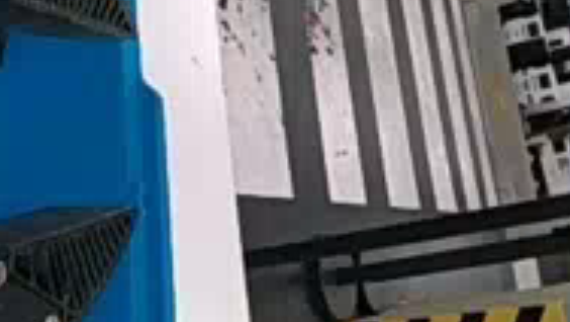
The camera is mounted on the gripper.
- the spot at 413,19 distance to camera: 173.4 in
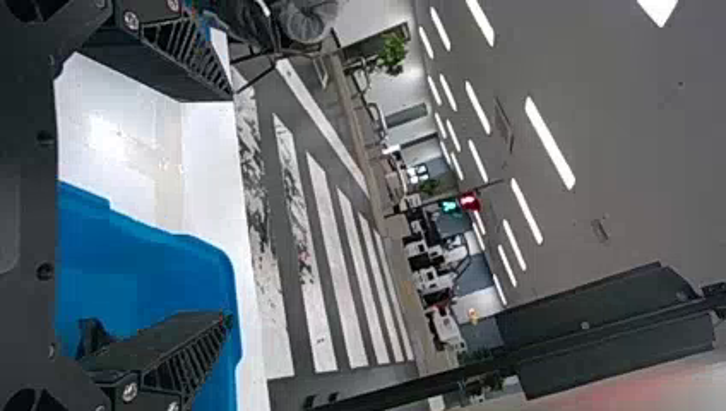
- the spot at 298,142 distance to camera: 151.5 in
